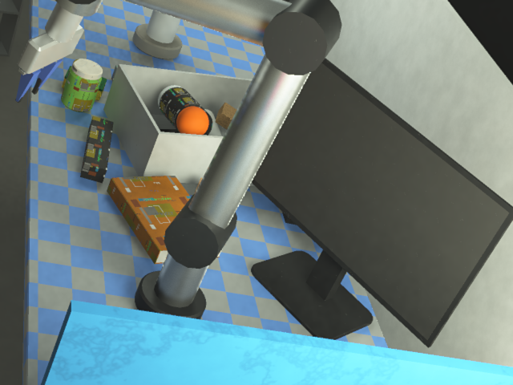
> How much farther into the scene does the jar at [82, 85] lie than the monitor at [372, 213]? Use a full sentence.
The depth of the jar at [82, 85] exceeds that of the monitor at [372, 213] by 0.32 m.
> The box at [97, 150] and the spot at pixel [104, 54]: which is further from the camera? Use a full sentence.
Comparing the spot at pixel [104, 54] and the box at [97, 150], the more distant object is the spot at pixel [104, 54].
> Is the spot at pixel [103, 178] further back in the scene than the spot at pixel [481, 251]?
Yes
> Q: distance between the monitor at [372, 213] and the jar at [82, 85]? Use a full sentence.
The direct distance between the monitor at [372, 213] and the jar at [82, 85] works out to 0.72 m.
